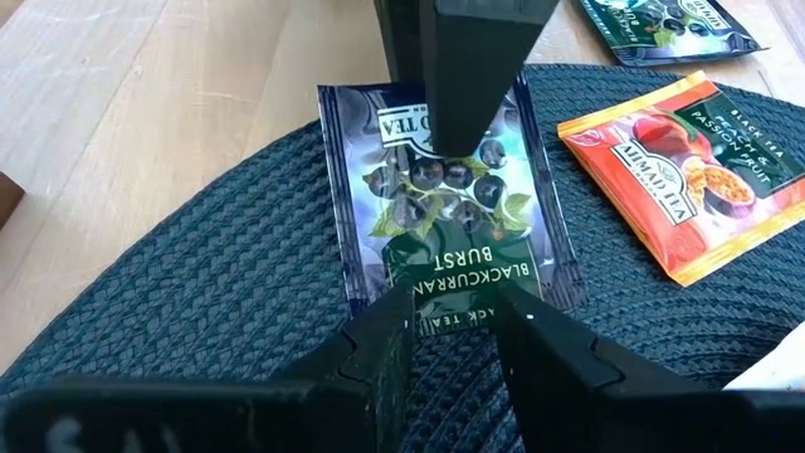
How far away from the fingertips is the dark tea sachet @ [450, 224]? Answer in a sentence. The gap between the jaw tips and the dark tea sachet @ [450, 224] is about 2.1cm.
